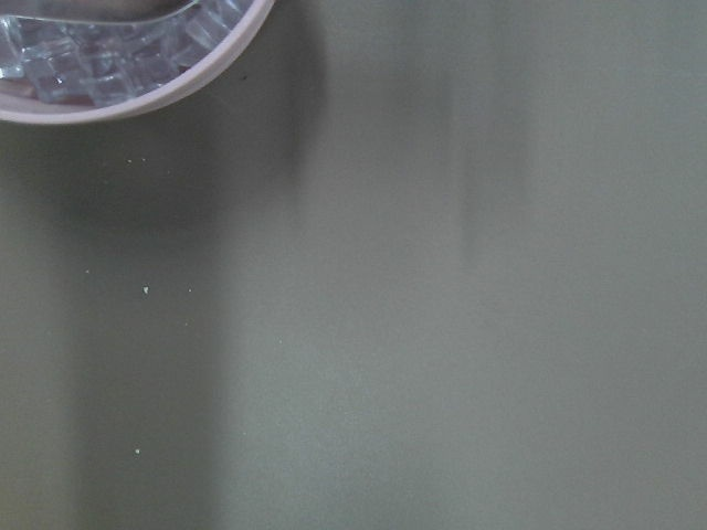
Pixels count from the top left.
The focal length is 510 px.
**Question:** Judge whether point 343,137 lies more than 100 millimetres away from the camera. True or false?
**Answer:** True

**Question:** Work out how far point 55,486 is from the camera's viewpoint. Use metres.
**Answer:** 0.310 metres

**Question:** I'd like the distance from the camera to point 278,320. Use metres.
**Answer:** 0.302 metres

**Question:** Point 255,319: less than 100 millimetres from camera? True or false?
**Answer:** False

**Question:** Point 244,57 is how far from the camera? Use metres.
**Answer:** 0.284 metres

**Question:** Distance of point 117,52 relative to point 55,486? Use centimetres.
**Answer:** 25.6 centimetres

